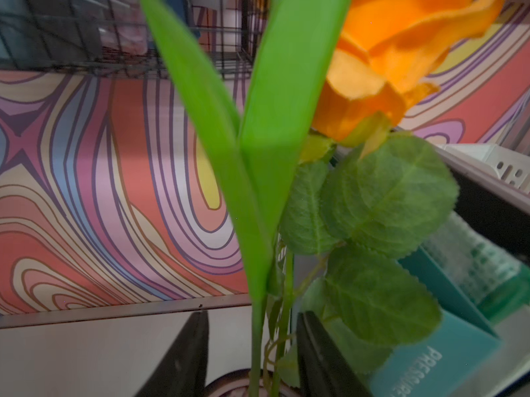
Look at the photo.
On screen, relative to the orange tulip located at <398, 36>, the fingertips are lower.
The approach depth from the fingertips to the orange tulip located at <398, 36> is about 1.7 cm.
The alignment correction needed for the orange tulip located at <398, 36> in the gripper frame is 4.2 cm to the right and 9.9 cm up.
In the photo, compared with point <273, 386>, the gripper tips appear higher.
